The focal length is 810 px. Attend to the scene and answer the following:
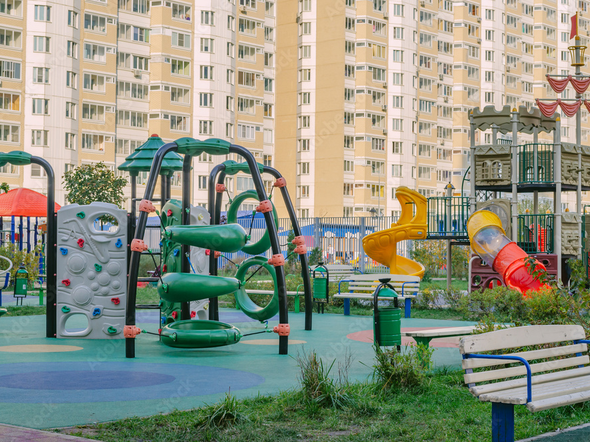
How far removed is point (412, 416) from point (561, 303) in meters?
8.36

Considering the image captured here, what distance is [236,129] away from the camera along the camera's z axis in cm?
7656

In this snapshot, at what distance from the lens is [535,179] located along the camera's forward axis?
25.1 m

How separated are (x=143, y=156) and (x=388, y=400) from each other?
36.0 feet

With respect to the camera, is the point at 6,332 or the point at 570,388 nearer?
the point at 570,388

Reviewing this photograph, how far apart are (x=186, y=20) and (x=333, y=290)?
54.8 m

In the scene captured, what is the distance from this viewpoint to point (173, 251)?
1453 cm

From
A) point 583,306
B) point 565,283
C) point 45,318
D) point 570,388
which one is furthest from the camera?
point 565,283

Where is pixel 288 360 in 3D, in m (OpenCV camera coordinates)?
(-0.10, 2.11, 12.24)

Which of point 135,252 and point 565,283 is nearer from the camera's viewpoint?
point 135,252

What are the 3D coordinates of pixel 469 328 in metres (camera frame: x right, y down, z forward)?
(2.49, 1.53, 11.55)

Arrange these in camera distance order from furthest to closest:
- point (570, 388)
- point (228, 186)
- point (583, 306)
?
point (228, 186), point (583, 306), point (570, 388)

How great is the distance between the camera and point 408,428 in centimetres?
748

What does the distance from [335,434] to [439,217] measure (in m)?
20.1

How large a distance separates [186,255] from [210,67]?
61.8 metres

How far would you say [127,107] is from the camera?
70.2 metres

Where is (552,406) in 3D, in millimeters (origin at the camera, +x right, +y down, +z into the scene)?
(2085, 1504, 6530)

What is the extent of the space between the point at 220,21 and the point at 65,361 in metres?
65.9

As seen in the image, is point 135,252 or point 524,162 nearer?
point 135,252

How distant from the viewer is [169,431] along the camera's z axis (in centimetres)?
717

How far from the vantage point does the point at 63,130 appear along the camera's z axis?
211 ft

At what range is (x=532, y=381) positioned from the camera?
7171 millimetres

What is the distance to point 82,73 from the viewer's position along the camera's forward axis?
66.5 m
